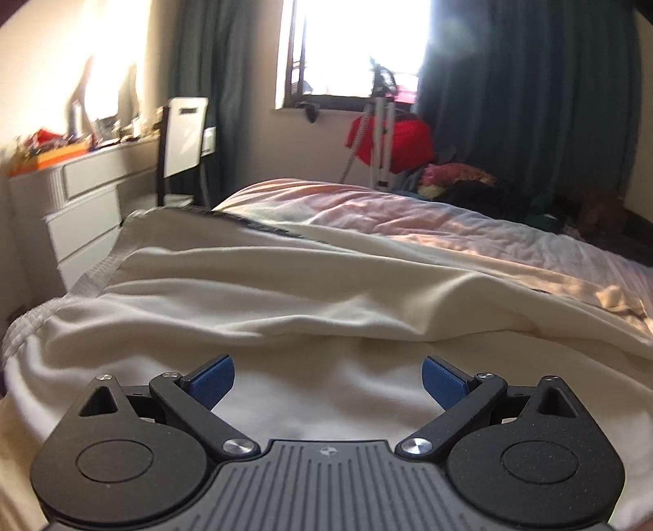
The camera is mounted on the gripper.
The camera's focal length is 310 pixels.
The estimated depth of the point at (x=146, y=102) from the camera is 139.5 cm.
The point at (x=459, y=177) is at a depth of 136.8 cm.
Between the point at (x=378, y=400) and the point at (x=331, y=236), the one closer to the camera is the point at (x=378, y=400).
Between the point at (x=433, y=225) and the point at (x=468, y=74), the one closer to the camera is the point at (x=433, y=225).
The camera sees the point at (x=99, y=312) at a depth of 23.2 cm.
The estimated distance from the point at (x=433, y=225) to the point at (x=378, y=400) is 48.5 cm.
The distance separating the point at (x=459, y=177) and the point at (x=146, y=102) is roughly 191.4 cm.
